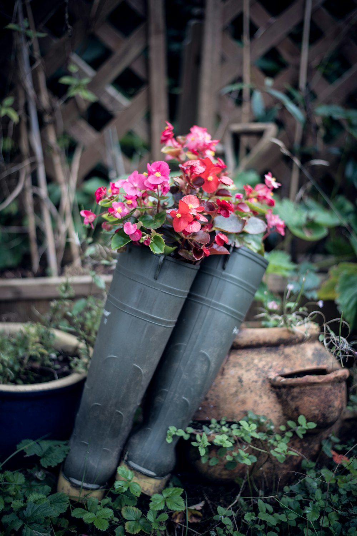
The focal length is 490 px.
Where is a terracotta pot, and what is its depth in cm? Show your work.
Position in the image: (266, 399)
Opposite edges: (261, 328), (292, 476)
Size in the image = √((292 − 261)² + (476 − 328)²) = 151 px
Physical size ≈ 24.8 cm
Depth = focal length × physical size ÷ size in the image = 490 × 24.8 ÷ 151 = 80.5 cm
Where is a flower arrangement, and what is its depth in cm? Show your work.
Position in the image: (187, 203)
Opposite edges: (82, 211), (273, 206)
Size in the image = √((273 − 82)² + (211 − 206)²) = 191 px
Physical size ≈ 28.7 cm
Depth = focal length × physical size ÷ size in the image = 490 × 28.7 ÷ 191 = 73.6 cm
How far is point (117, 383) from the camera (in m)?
0.742
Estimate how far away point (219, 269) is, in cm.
76.6
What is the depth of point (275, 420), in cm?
78.7
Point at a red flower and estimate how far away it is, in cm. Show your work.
Position in the image: (210, 176)
Opposite edges: (209, 158), (211, 193)
Size in the image = √((211 − 209)² + (193 − 158)²) = 35 px
Physical size ≈ 5.2 cm
Depth = focal length × physical size ÷ size in the image = 490 × 5.2 ÷ 35 = 72.8 cm
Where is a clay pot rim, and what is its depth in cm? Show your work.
Position in the image: (309, 378)
Opposite edges: (270, 381), (349, 373)
Size in the image = √((349 − 270)² + (381 − 373)²) = 79 px
Physical size ≈ 12.5 cm
Depth = focal length × physical size ÷ size in the image = 490 × 12.5 ÷ 79 = 77.5 cm
